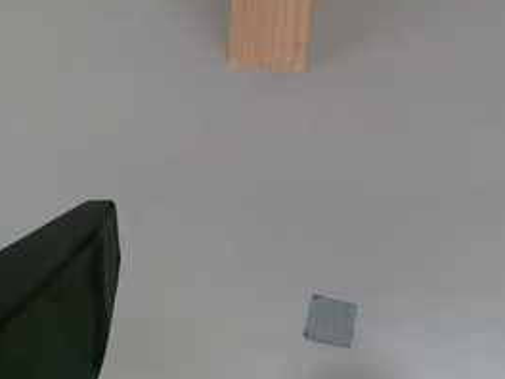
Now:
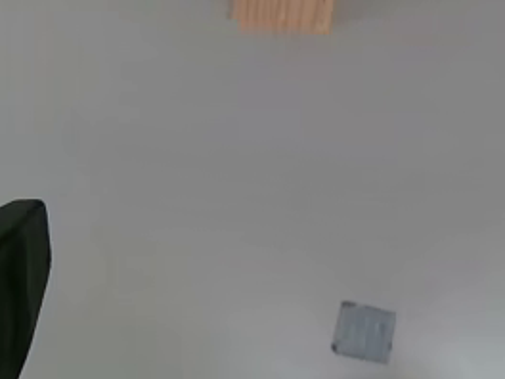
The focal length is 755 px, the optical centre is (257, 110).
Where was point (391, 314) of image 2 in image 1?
[352, 306]
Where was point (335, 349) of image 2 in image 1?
[307, 335]
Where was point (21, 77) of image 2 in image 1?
[50, 108]
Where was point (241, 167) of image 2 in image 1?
[231, 183]
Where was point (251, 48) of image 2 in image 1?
[240, 87]
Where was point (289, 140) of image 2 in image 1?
[270, 161]
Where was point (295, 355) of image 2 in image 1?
[274, 342]
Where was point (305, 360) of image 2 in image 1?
[282, 346]
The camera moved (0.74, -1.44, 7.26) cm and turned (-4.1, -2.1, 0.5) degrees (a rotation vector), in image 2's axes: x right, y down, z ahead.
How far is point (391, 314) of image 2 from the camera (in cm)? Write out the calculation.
Match in image 1: (352, 306)
Lens distortion: small
With the camera's turn undone = (352, 306) rotated by (4.1, 2.1, -0.5) degrees = (380, 249)
Parallax in y = 249 − 314 = -65 px
Pixels from centre = 249 − 110 = 139 px
Depth = (focal length × move down − pixels from centre × move ahead) / parallax = (755 × (-1.44) − 139 × 7.26) / (-65) = (-1087.2 − 1009.14) / (-65) = -2096.34 / (-65) = 32.3 cm
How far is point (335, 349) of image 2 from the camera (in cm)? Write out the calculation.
Match in image 1: (307, 335)
Lens distortion: small
With the camera's turn undone = (307, 335) rotated by (4.1, 2.1, -0.5) degrees = (335, 277)
Parallax in y = 277 − 349 = -72 px
Pixels from centre = 277 − 110 = 167 px
Depth = (focal length × move down − pixels from centre × move ahead) / parallax = (755 × (-1.44) − 167 × 7.26) / (-72) = (-1087.2 − 1212.42) / (-72) = -2299.62 / (-72) = 31.9 cm
